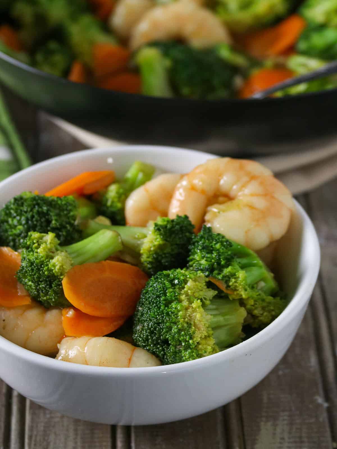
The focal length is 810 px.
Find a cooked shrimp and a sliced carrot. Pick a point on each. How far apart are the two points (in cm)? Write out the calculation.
Cooked shrimp: at (235, 201), depth ≈ 36.0 cm
Sliced carrot: at (104, 288), depth ≈ 34.0 cm
Offset in the image plane ≈ 6.7 cm
Depth offset = 36.0 − 34.0 = 2.0 cm
Straight-line distance = √(offset in the image plane² + depth offset²) = √(6.7² + 2.0²) = 7.0 cm
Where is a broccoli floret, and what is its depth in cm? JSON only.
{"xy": [184, 317], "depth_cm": 32.4}
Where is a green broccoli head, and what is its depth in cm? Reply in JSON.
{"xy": [153, 242], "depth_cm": 35.1}
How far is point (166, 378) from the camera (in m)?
0.309
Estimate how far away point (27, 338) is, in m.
0.331
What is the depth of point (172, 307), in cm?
32.6
